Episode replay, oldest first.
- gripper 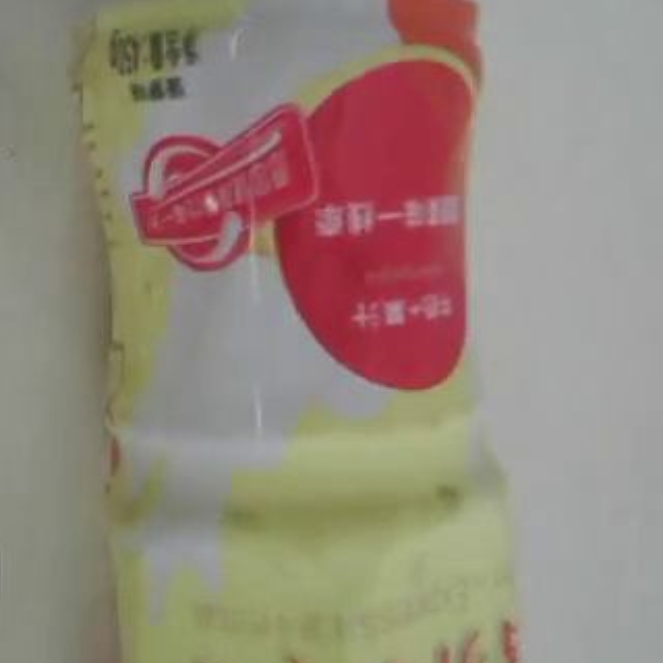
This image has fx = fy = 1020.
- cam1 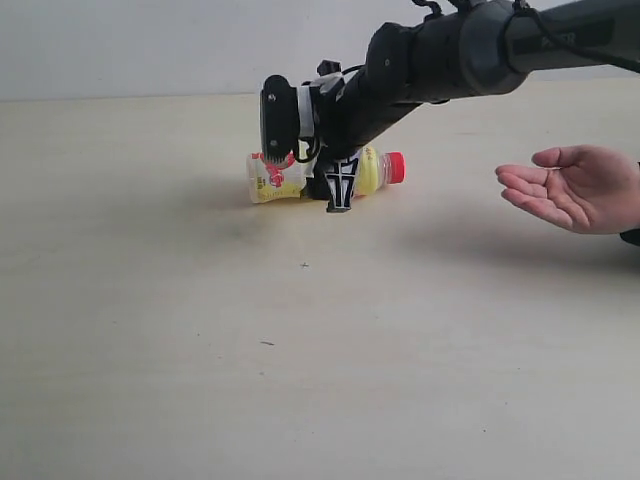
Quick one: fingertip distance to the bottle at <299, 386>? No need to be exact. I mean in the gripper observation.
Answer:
0.02 m
